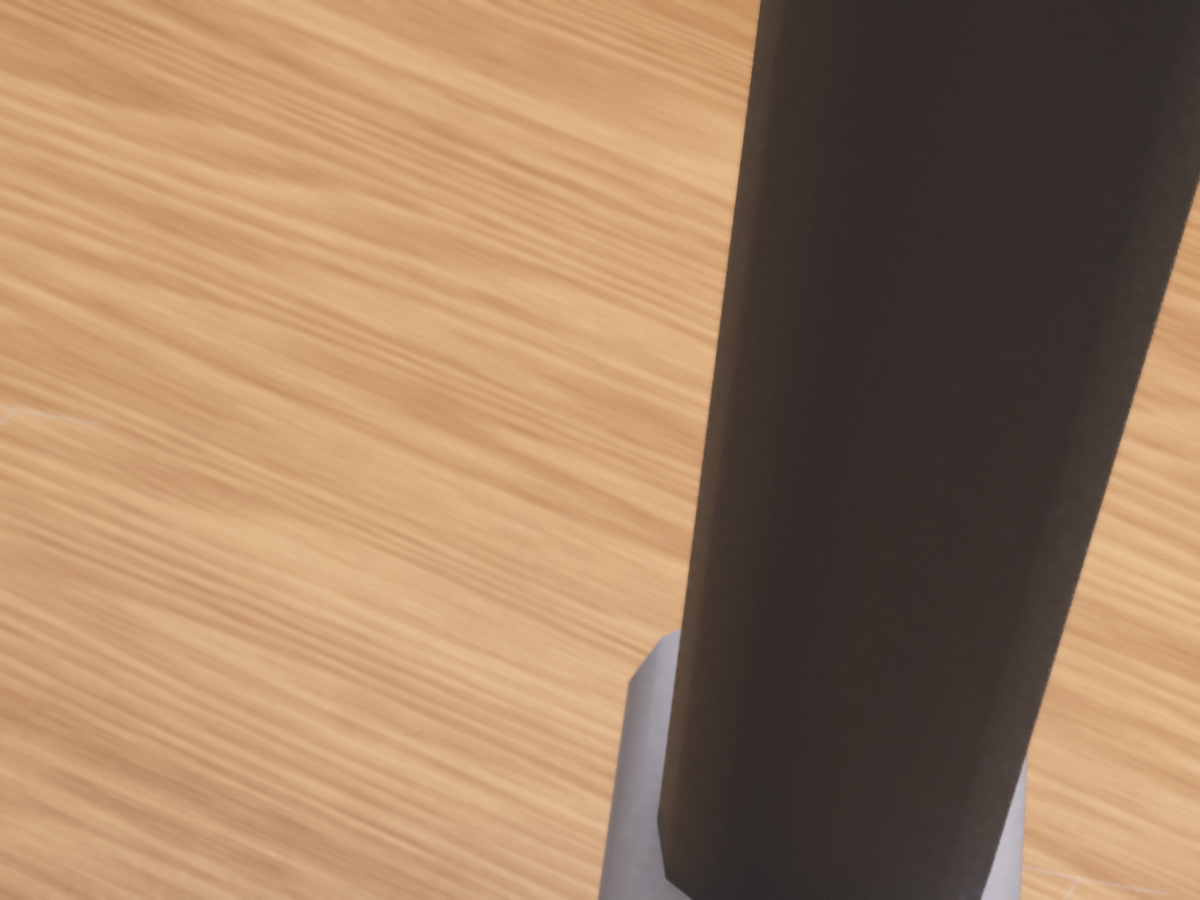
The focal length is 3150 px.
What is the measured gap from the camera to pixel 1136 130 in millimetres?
404

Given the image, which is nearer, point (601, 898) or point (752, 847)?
point (752, 847)

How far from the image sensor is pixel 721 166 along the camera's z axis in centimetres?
92.9

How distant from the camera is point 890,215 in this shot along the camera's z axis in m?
0.42

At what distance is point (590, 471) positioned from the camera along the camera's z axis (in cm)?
85.7

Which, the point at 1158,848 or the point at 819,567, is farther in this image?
the point at 1158,848

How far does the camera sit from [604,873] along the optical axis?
0.62m

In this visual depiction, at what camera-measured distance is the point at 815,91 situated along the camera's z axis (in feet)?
1.36

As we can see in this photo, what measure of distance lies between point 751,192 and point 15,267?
1.524ft

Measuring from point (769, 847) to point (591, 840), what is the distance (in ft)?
0.79

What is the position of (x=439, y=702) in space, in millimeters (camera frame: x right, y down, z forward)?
(-41, 65, 808)

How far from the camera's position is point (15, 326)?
0.86 m

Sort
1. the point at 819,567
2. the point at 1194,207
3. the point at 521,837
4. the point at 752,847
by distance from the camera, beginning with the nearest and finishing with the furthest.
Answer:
the point at 819,567, the point at 752,847, the point at 521,837, the point at 1194,207

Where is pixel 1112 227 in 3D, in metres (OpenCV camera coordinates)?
(0.068, -0.030, 0.419)

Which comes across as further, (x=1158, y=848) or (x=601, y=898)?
(x=1158, y=848)

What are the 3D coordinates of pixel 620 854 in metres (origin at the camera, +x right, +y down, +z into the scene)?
(0.004, 0.079, 0.618)

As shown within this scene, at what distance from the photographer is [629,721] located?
0.64 metres

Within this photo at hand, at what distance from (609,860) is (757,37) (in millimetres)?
235

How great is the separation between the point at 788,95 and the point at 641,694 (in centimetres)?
24.1

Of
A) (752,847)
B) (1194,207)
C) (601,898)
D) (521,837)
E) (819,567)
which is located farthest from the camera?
(1194,207)

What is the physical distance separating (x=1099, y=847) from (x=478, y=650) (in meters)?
0.17

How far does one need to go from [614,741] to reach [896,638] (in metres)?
0.32

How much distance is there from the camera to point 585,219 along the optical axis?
910mm
